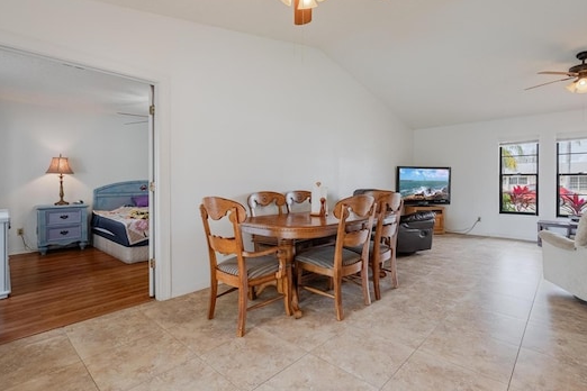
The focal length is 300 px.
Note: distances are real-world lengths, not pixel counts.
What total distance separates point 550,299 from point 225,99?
3742mm

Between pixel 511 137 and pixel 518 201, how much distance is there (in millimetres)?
1231

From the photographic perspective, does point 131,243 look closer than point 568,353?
No

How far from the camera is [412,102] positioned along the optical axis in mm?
5508

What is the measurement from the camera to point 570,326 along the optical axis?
2.24 metres

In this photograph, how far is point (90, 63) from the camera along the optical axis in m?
2.37

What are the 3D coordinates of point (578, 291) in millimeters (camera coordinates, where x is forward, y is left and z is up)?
(2551, -2474, -826)

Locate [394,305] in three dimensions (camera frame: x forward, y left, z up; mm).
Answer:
(2668, -899, -965)

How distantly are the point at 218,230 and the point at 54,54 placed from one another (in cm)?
202

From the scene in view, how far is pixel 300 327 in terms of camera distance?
2294mm

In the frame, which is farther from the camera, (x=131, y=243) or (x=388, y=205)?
(x=131, y=243)

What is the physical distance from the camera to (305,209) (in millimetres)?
4136

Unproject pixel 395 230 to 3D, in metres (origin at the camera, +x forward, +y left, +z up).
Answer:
(2.94, -1.01, -0.34)

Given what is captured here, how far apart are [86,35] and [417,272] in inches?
159

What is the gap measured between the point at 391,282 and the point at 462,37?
3.04m

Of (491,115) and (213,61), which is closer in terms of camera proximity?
(213,61)

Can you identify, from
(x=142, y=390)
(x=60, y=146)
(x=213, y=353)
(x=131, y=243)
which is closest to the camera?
(x=142, y=390)

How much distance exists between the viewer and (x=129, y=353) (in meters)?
2.00

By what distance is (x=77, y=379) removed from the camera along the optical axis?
175cm

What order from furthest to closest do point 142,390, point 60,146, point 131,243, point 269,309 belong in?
point 60,146, point 131,243, point 269,309, point 142,390

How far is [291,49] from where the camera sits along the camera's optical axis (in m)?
3.89

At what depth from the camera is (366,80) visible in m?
5.03

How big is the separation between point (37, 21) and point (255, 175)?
87.4 inches
